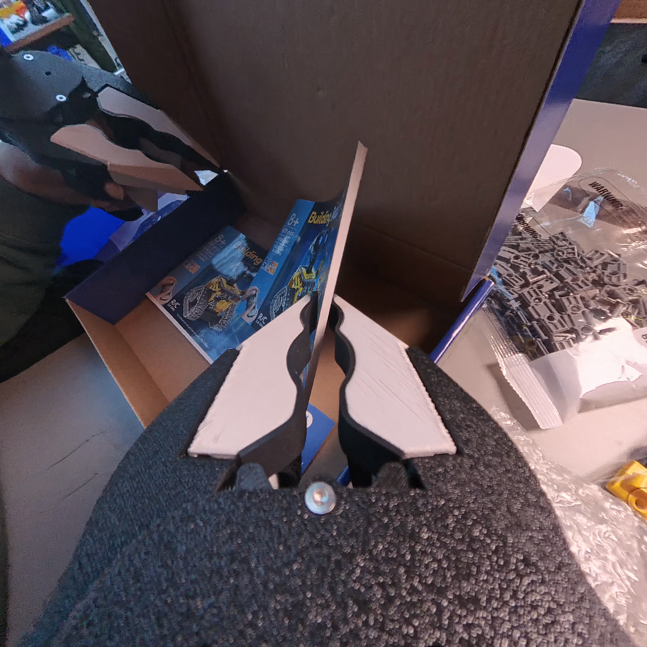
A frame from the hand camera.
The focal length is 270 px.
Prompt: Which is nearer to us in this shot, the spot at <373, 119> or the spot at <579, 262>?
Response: The spot at <373, 119>.

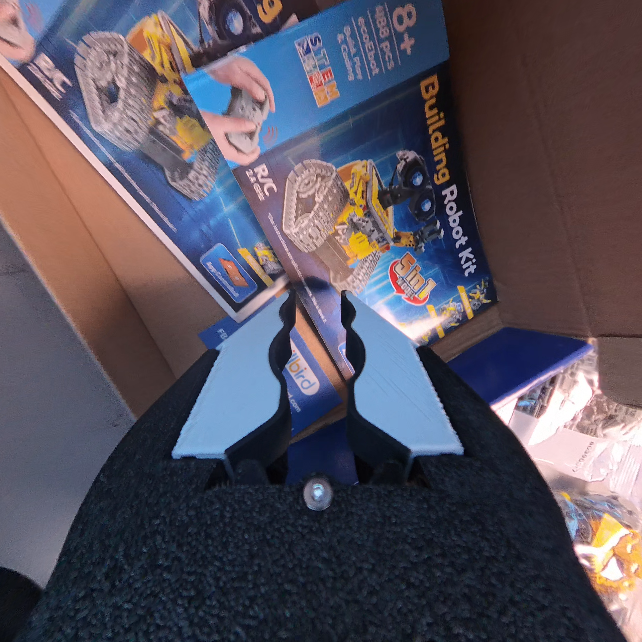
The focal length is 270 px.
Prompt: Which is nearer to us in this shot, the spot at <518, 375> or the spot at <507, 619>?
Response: The spot at <507, 619>.

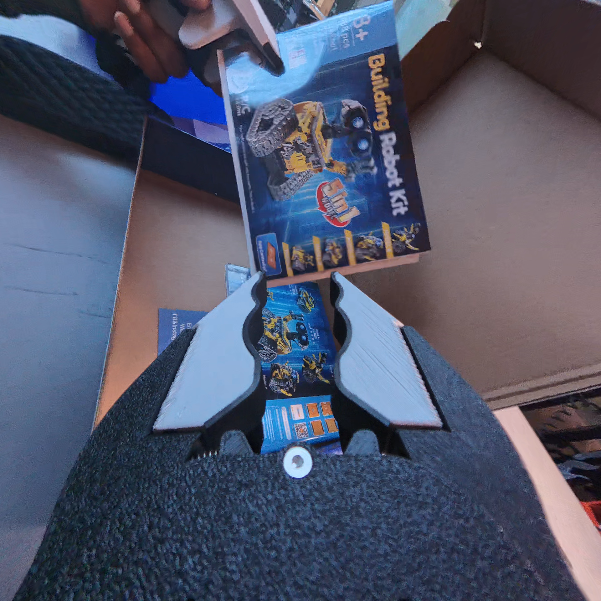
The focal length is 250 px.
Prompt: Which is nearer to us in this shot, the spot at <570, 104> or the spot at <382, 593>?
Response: The spot at <382, 593>.

